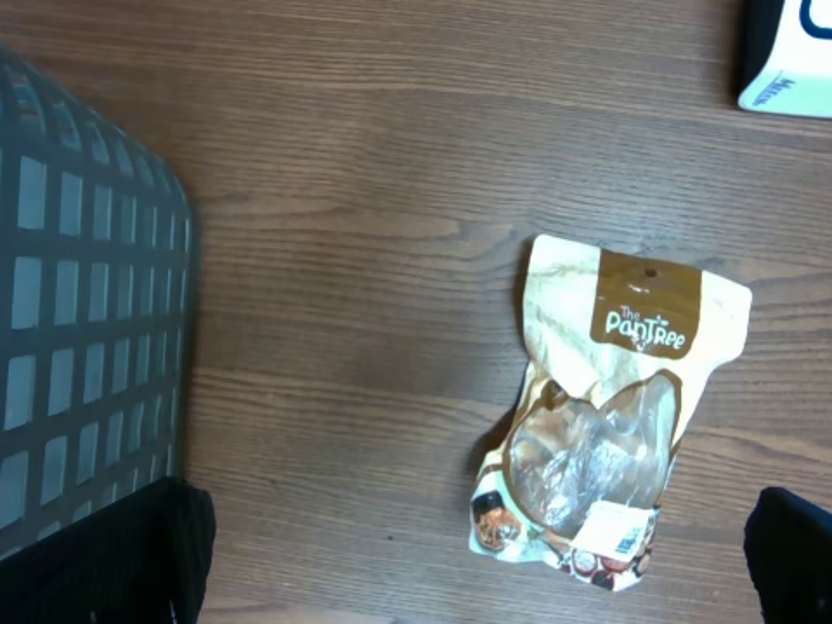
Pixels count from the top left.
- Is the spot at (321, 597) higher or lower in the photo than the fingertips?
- In the photo, the spot at (321, 597) appears lower than the fingertips.
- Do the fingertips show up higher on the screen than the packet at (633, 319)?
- No.
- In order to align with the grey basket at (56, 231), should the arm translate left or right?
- Left, judging by the image.
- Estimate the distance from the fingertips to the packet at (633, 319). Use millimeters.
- It measures 278 mm.
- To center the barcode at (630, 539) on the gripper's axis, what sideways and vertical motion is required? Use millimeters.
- The alignment correction needed for the barcode at (630, 539) in the gripper frame is 104 mm right and 227 mm down.
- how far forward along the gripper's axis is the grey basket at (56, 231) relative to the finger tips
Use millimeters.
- 142 mm in the pointing direction.
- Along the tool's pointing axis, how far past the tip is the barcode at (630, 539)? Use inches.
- 7.8 in.
